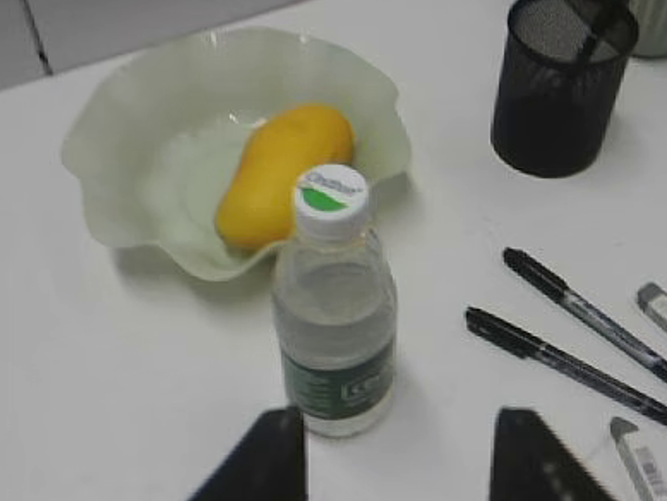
Seen from the camera, the surface at (415, 30) lies further off than the surface at (456, 232) by about 138 mm.
A straight line from the surface at (203, 453) to the surface at (354, 268) would be 155 mm long.
The distance between the lens and the surface at (203, 453) is 448 mm.
Looking through the camera, the surface at (150, 112) is about 575 mm away.
The surface at (354, 268) has a depth from the camera of 356 mm.
